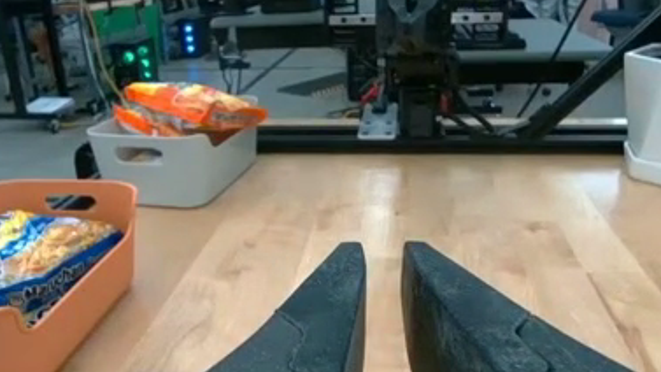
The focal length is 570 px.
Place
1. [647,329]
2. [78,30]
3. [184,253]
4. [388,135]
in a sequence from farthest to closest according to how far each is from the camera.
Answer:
[78,30]
[388,135]
[184,253]
[647,329]

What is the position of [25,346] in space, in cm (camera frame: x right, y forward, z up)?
(-17.1, 31.8, -9.0)

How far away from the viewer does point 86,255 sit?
400 mm

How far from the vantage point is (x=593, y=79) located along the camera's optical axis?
2.269 ft

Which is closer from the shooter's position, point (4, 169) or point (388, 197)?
point (388, 197)

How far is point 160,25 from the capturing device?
17.095 ft

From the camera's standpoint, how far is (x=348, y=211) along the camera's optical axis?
590mm

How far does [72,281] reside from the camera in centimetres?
38.5

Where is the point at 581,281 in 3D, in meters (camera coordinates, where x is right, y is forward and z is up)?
(0.196, 0.444, -0.075)

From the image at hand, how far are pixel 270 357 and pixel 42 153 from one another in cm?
393.8

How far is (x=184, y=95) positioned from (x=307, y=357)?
1.919 feet

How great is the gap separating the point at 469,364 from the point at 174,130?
590 mm

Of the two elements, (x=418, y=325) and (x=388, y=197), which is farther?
(x=388, y=197)

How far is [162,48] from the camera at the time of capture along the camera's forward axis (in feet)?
17.234

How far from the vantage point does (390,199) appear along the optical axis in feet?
2.018

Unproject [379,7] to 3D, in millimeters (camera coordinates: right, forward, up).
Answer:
(48, 552, 174)

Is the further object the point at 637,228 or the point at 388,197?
the point at 388,197

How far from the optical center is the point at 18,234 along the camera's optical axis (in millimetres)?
414

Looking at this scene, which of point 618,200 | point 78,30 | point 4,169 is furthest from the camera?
point 78,30

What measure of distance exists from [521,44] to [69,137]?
11.564 feet

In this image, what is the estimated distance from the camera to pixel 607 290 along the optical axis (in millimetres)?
432

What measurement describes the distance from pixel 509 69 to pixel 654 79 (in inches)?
19.36

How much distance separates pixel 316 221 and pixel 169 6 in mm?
5370
